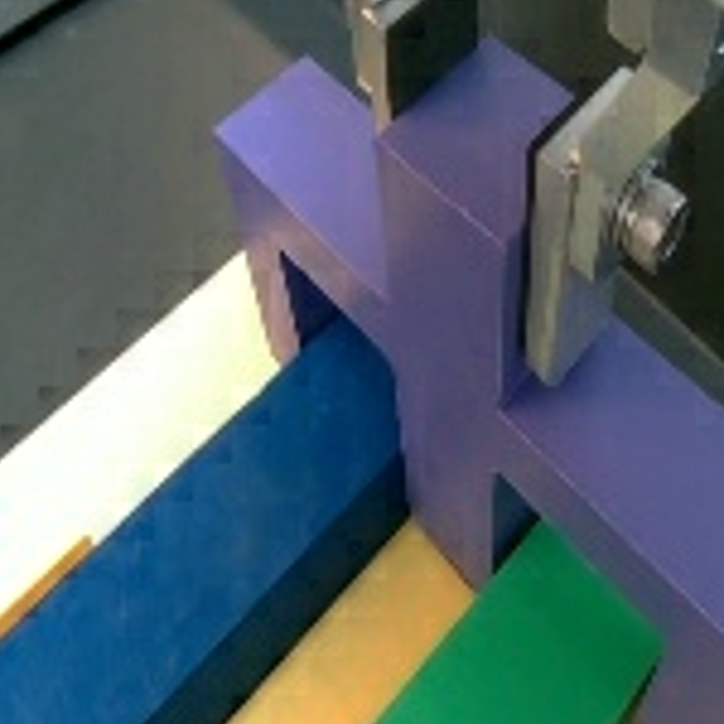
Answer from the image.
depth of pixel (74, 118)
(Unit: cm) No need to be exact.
39 cm
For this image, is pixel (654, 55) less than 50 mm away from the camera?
no
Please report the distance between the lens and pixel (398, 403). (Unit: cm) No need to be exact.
18 cm
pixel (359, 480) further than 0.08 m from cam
yes
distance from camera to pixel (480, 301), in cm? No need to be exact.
13 cm
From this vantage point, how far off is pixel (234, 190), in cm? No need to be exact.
21 cm
